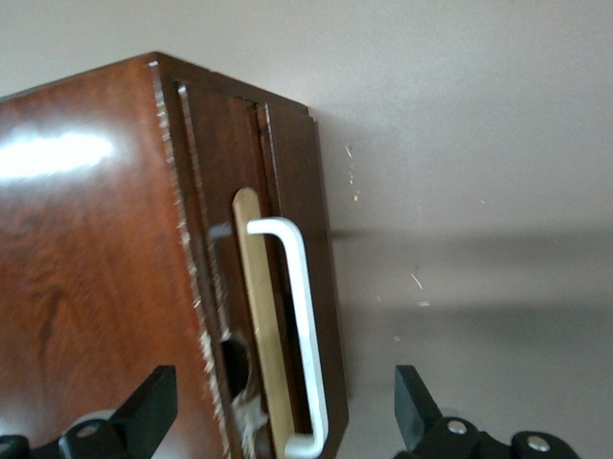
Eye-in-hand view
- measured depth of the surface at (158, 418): 133 millimeters
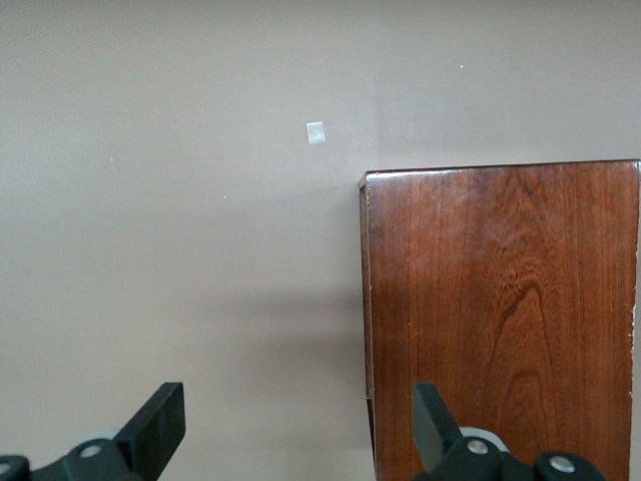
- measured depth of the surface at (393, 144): 569 millimeters
